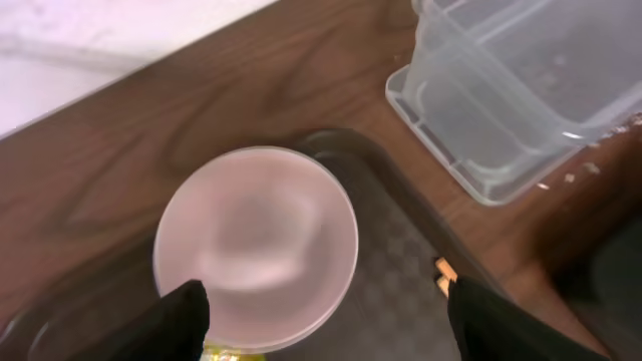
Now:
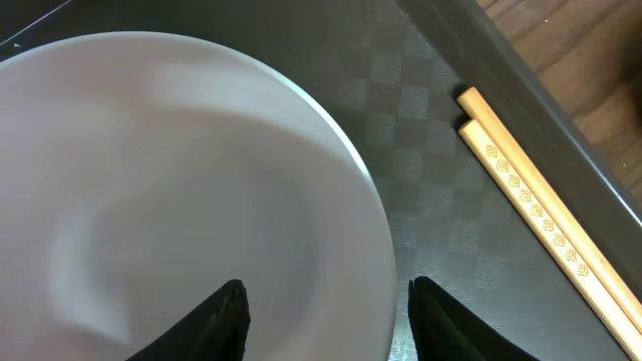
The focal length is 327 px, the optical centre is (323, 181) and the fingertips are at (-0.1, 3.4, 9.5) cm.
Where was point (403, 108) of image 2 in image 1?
[405, 268]
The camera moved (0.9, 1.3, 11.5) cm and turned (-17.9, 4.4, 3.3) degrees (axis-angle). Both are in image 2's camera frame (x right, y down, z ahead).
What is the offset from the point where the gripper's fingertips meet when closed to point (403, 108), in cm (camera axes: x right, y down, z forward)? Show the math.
Same point in image 1: (405, 268)
Lens distortion: small
With the camera's turn undone = (405, 268) rotated by (17.9, -4.4, -3.3) degrees = (378, 159)
Parallax in y = 159 - 108 = 51 px
Pixels from centre = 159 - 181 = -22 px
Depth = (focal length * move down - pixels from centre * move ahead) / parallax = (327 * 1.3 - (-22) * 11.5) / 51 = (425.1 - (-253)) / 51 = 678.1 / 51 = 13.3 cm
Right of the camera = (x - centre x) * depth / focal length = (403 - 323) * 13.3 / 327 = 3.3 cm
Down from the camera = (y - centre y) * depth / focal length = (108 - 181) * 13.3 / 327 = -3.0 cm
From the fingertips = (right, down, depth) - fingertips = (3.3, -3.0, 13.3) - (-0.1, 3.4, 9.5) = (3.4, -6.4, 3.8) cm
If I closed now, would that point be between the fingertips? no
